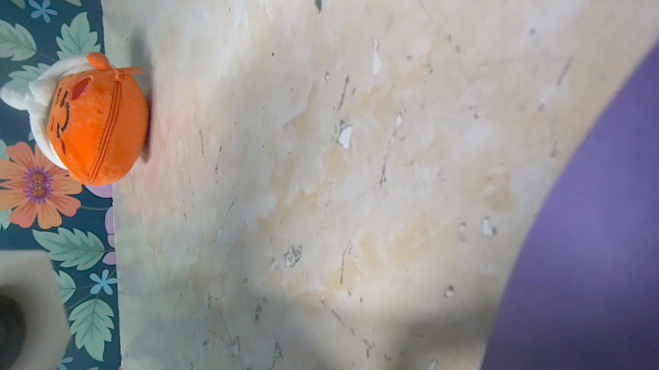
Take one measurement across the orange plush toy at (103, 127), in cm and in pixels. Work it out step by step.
True span ~ 9.8 cm
Edges: (56, 64), (132, 166)
Apparent span = sqrt((132 - 56)**2 + (166 - 64)**2) = 127 px
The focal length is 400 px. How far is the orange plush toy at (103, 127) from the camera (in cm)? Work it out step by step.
Depth = focal length * true span / apparent span = 400 * 9.8 / 127 = 30.9 cm
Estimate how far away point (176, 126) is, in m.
0.24
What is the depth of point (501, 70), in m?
0.08
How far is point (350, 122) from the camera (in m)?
0.12
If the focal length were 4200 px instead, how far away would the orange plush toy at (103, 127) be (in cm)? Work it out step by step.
Depth = focal length * true span / apparent span = 4200 * 9.8 / 127 = 324.1 cm
